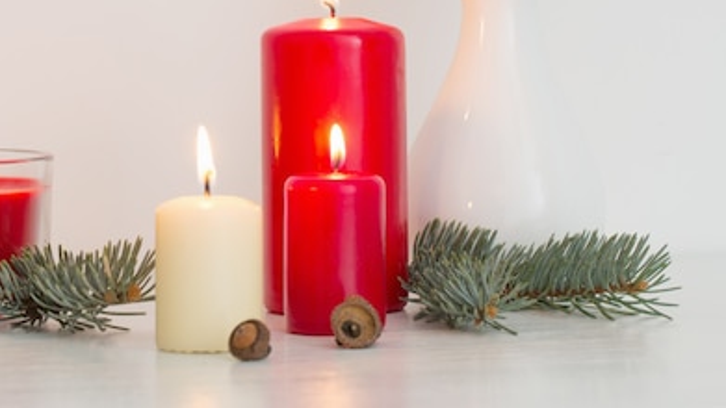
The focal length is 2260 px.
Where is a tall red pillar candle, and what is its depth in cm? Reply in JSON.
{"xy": [322, 101], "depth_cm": 112.5}
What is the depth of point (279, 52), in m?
1.13
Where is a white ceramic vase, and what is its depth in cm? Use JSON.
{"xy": [502, 84], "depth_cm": 117.5}
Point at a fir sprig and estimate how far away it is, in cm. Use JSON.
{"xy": [531, 275], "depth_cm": 110.0}
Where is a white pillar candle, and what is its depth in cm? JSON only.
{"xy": [207, 266], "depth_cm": 103.2}
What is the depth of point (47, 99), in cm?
132.0
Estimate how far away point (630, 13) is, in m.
1.40
